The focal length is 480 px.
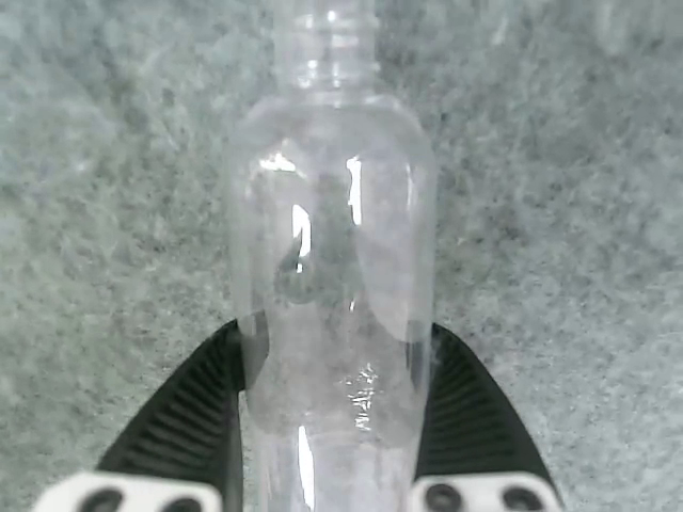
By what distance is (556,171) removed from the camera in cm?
11.4

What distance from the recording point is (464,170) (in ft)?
0.372

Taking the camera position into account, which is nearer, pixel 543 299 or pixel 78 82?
pixel 78 82

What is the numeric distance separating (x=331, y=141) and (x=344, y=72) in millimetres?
14

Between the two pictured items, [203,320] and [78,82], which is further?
[203,320]

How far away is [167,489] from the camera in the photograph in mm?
75

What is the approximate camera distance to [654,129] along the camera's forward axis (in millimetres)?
111

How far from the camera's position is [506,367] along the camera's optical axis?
0.137m

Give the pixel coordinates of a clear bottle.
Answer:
[332,268]

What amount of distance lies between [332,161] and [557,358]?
0.086 meters

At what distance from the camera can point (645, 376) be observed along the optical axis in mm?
140

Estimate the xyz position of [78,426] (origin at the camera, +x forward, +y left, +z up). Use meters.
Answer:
(0.138, 0.078, -0.048)

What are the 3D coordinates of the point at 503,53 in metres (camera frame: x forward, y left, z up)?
(0.104, -0.032, 0.044)

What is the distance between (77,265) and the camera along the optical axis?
11.9cm

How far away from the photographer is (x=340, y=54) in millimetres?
97

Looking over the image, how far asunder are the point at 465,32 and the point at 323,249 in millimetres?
56

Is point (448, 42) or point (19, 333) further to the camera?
point (19, 333)

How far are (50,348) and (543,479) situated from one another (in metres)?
0.122
